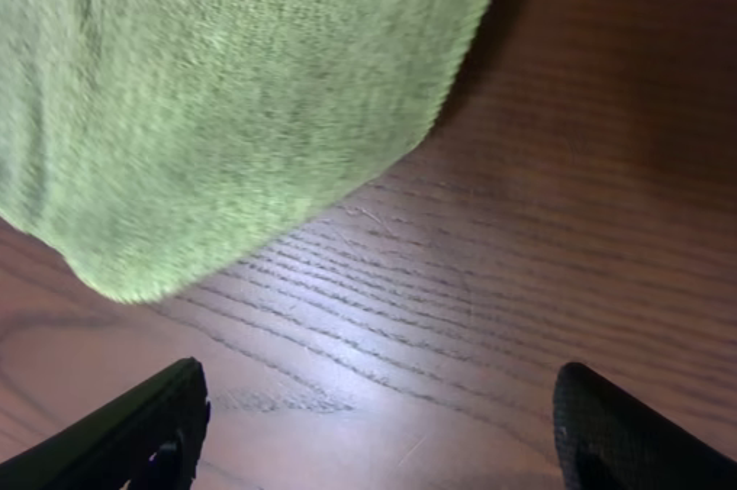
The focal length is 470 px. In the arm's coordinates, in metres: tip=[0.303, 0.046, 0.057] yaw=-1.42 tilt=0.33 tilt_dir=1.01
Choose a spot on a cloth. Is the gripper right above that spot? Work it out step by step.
Cloth: pixel (163, 105)
Going straight down, the gripper lands at: (428, 285)
Error right in the image ≈ -0.095 m
Error up in the image ≈ 0.061 m
Image right, in the arm's axes = (cos(yaw), sin(yaw)) = (cos(-1.42), sin(-1.42)) = (0.150, -0.989)
Image up, in the arm's axes = (-sin(yaw), cos(yaw)) = (0.989, 0.150)
Move = error right · image right + error up · image up = -0.095 · (0.150, -0.989) + 0.061 · (0.989, 0.150) = (0.046, 0.103) m
Goal = tip + move = (0.303, 0.046) + (0.046, 0.103) = (0.349, 0.149) m
Length of the move = √(0.046² + 0.103²) = 0.113 m
Lined up (within 0.02 m)? 0.113 ≥ 0.02, so no
